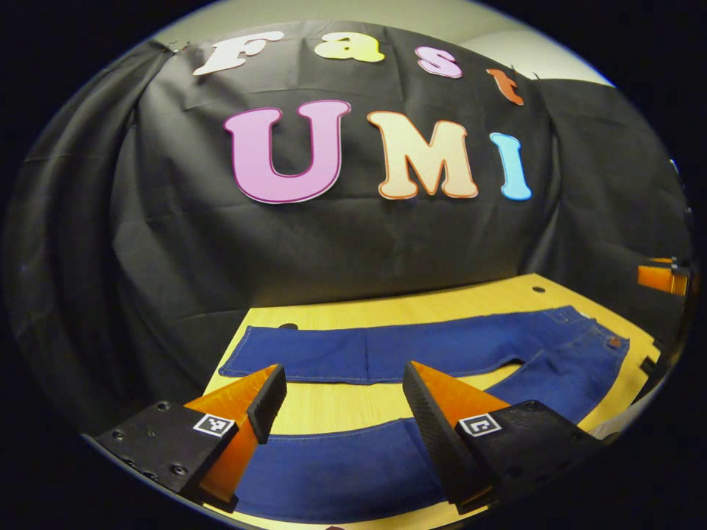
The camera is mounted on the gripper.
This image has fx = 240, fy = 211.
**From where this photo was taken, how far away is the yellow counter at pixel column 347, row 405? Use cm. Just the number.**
28.6

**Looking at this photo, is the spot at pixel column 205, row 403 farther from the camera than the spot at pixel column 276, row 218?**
No.

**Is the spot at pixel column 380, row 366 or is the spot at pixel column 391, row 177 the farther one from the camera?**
spot at pixel column 391, row 177

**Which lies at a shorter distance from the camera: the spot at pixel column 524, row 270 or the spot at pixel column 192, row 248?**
spot at pixel column 192, row 248

